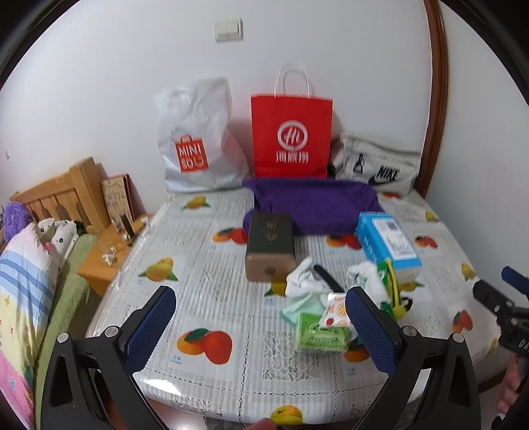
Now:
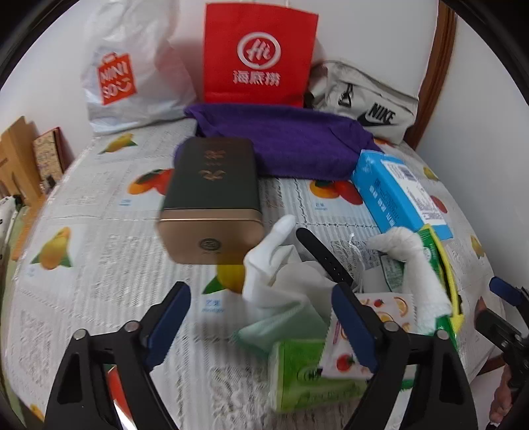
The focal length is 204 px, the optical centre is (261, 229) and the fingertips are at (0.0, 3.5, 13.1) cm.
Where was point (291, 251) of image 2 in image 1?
[309, 274]
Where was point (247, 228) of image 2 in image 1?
[288, 263]
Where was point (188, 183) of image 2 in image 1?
[258, 241]
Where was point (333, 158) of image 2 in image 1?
[340, 221]
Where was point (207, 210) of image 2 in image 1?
[268, 254]
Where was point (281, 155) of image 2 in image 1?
[308, 221]
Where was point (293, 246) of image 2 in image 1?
[310, 272]
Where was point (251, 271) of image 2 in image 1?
[289, 283]
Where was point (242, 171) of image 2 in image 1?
[286, 235]
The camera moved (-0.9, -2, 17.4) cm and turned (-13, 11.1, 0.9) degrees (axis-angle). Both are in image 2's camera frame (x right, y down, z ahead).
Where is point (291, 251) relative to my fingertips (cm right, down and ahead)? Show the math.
In image 1: (309, 274)
Lens distortion: too large to triangulate
Depth by eye ~ 15.9 cm
Right of the camera = (x - centre x) * depth / focal length = (291 - 261) * 15.9 / 204 = 2.3 cm
Down from the camera = (y - centre y) * depth / focal length = (251 - 229) * 15.9 / 204 = 1.7 cm
From the fingertips = (right, down, depth) - fingertips = (2.3, 1.7, 15.9) - (0.0, 3.5, 13.1) = (2.3, -1.8, 2.8) cm
Between the fingers? no
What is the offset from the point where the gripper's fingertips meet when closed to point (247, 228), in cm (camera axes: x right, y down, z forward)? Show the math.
In image 1: (288, 263)
Lens distortion: small
With the camera's turn undone = (288, 263) rotated by (13, -11.1, -0.9) degrees = (248, 216)
Shift in y = 216 - 228 = -12 px
Pixels from centre = 216 - 229 = -13 px
Depth = (focal length * move down - pixels from centre * move ahead) / shift = (204 * (-2) - (-13) * 17.4) / (-12) = (-408 - (-226.2)) / (-12) = -181.8 / (-12) = 15.2 cm
Right of the camera = (x - centre x) * depth / focal length = (247 - 261) * 15.2 / 204 = -1.0 cm
Down from the camera = (y - centre y) * depth / focal length = (228 - 229) * 15.2 / 204 = -0.1 cm
From the fingertips = (right, down, depth) - fingertips = (-1.0, -0.1, 15.2) - (0.0, 3.5, 13.1) = (-1.0, -3.6, 2.1) cm
Between the fingers? no
